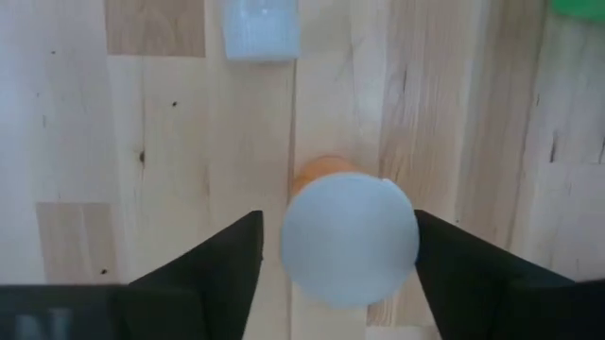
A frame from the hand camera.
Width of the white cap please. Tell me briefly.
1.6 inches
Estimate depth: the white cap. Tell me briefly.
The depth is 3.4 inches.
